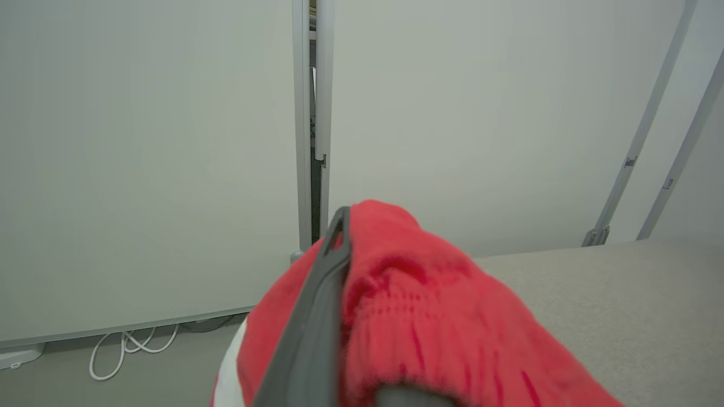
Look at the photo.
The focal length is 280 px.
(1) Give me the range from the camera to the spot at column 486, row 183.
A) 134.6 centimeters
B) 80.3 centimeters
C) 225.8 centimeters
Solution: B
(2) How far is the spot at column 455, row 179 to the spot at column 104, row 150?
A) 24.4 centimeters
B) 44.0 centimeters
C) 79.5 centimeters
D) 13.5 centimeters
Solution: C
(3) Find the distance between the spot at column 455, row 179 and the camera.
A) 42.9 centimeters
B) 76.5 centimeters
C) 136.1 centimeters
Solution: B
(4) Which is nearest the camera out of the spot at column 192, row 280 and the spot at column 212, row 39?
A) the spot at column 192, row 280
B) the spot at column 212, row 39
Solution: B
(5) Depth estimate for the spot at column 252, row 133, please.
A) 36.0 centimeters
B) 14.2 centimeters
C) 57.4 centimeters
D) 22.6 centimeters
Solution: C
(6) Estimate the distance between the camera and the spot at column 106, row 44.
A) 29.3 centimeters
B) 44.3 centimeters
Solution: B
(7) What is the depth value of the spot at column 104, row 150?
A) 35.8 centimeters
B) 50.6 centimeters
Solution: B
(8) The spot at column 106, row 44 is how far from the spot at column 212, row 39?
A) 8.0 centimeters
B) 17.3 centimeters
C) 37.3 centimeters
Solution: B
